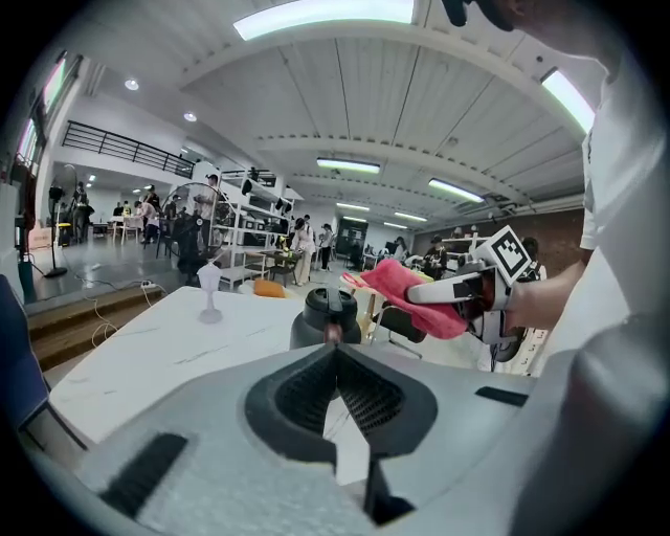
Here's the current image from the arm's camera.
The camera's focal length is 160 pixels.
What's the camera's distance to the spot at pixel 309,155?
Approximately 120.7 in.

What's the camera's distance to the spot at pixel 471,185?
Approximately 100.1 in.

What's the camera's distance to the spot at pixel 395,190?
Approximately 164.7 in.

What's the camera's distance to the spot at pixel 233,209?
Approximately 87.9 in.

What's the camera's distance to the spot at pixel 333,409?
Approximately 9.7 in.

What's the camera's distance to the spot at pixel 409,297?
Approximately 7.9 in.

